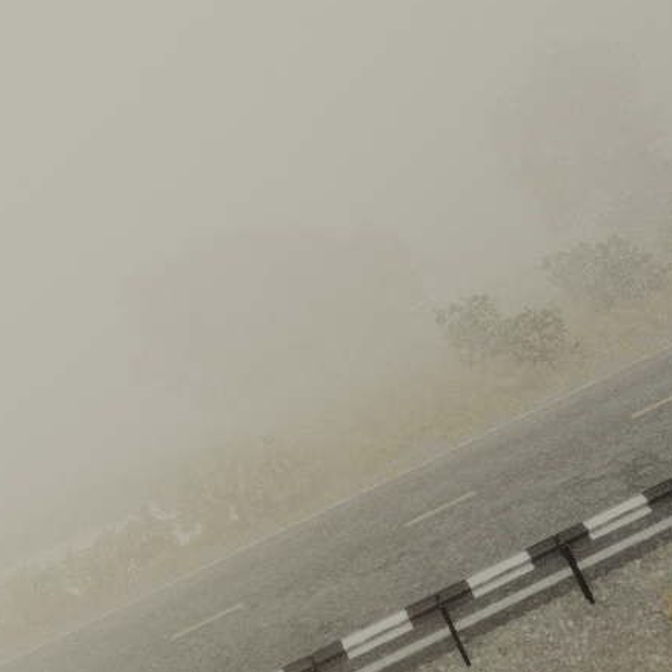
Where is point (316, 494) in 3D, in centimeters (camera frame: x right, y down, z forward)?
(-77, 540, 1766)

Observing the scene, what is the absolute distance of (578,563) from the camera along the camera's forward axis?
27.9 ft

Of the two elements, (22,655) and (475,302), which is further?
(475,302)

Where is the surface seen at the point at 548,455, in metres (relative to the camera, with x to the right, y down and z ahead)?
(4.88, 2.72, 12.22)

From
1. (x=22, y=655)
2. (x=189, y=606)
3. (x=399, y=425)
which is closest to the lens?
(x=189, y=606)

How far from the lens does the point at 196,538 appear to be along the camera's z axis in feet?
57.4

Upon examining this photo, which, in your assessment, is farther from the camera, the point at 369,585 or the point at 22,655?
the point at 22,655

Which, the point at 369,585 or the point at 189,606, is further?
the point at 189,606

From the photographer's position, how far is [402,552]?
1086cm

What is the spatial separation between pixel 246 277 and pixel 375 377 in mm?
17988

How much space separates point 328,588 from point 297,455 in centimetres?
876

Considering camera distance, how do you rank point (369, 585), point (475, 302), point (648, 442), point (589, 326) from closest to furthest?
point (369, 585) → point (648, 442) → point (589, 326) → point (475, 302)

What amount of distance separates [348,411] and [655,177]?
96.7ft

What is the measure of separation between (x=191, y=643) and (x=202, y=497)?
9304 mm

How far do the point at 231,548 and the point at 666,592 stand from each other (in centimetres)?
1216

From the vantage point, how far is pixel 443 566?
9.83m

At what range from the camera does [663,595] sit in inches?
270
